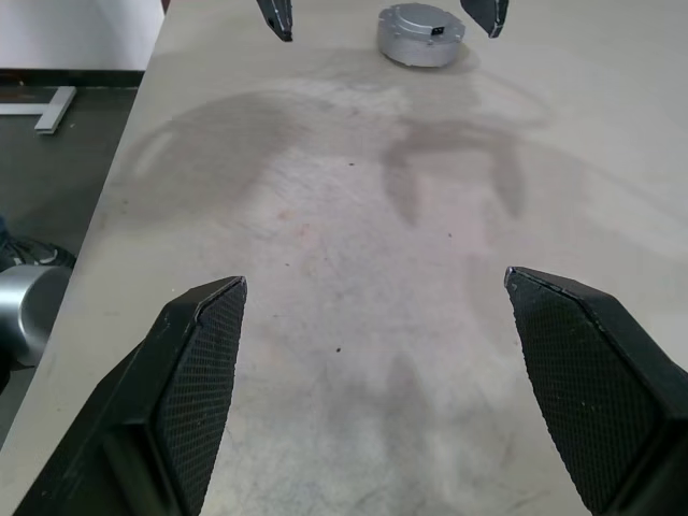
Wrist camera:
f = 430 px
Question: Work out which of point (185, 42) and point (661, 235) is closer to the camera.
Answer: Point (661, 235)

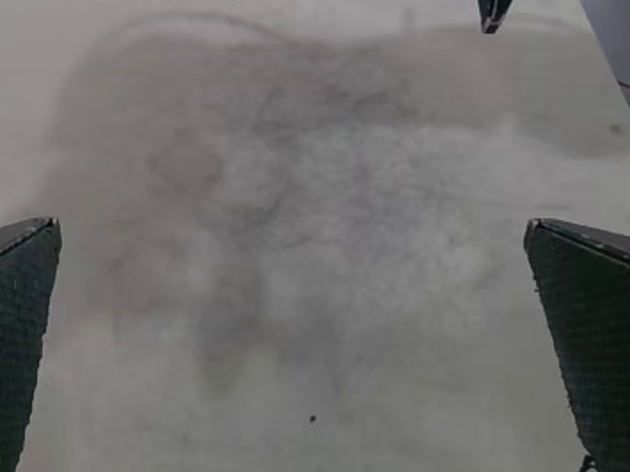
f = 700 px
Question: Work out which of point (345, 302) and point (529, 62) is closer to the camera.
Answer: Point (345, 302)

